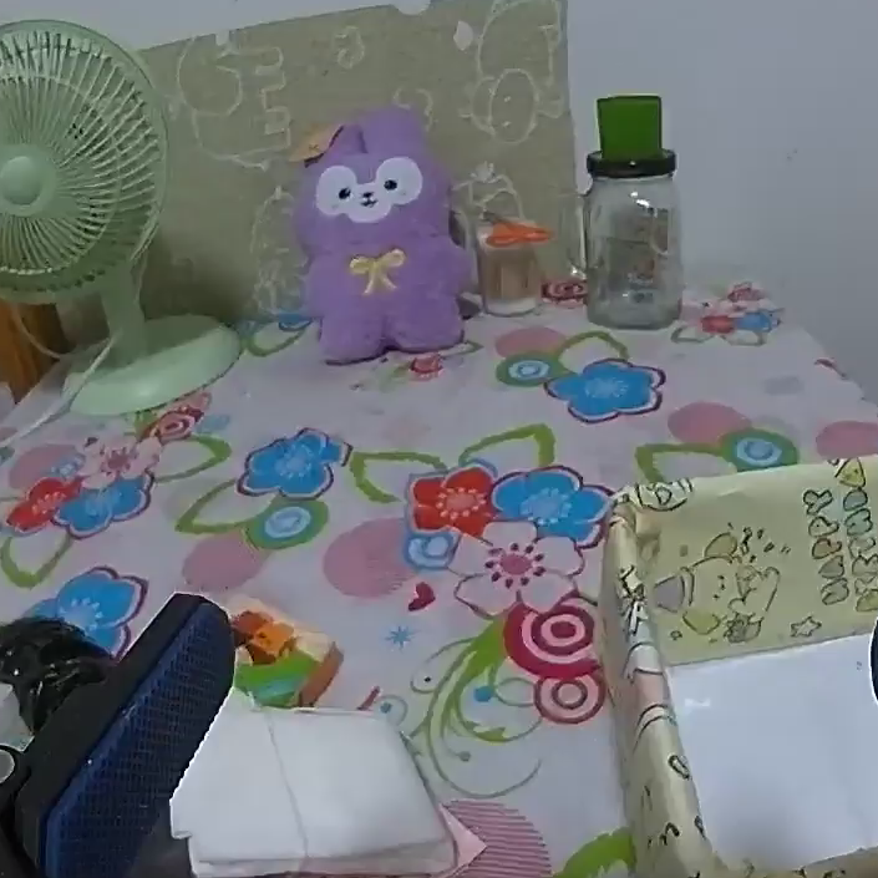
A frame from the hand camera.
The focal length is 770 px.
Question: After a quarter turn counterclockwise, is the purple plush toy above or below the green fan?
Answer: Above

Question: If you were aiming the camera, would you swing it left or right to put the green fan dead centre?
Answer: Left

